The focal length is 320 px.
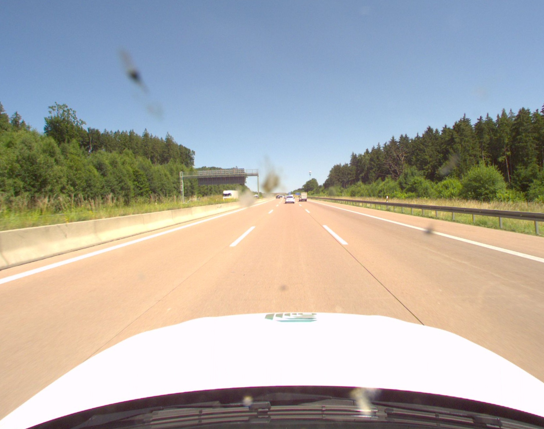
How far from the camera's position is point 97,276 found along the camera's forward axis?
6516mm

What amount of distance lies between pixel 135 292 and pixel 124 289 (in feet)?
1.00

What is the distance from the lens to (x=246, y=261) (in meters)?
7.58

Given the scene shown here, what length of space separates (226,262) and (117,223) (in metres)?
6.94

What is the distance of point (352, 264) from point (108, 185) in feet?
228

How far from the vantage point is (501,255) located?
7.32 metres

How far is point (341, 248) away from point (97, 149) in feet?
264

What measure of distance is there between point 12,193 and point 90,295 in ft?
161

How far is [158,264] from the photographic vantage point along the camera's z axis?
24.5 feet

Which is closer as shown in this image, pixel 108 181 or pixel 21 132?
pixel 21 132

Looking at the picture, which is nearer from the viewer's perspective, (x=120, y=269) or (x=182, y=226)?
(x=120, y=269)

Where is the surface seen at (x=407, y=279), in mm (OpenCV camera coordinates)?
(2414, 1133, 5628)

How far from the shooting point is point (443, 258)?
7.22 meters

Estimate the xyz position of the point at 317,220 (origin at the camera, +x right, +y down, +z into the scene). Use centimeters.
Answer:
(276, 31, 1887)

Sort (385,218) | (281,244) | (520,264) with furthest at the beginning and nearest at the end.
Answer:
(385,218)
(281,244)
(520,264)

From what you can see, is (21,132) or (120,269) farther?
(21,132)

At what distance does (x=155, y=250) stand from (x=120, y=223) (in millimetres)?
4136

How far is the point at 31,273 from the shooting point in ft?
22.7

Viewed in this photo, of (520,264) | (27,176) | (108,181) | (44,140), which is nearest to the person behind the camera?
(520,264)

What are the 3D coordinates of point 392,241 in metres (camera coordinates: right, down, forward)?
(3.81, 0.83, 9.92)

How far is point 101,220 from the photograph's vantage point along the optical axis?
11.5m

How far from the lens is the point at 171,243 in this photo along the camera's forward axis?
423 inches

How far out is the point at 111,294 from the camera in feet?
17.4
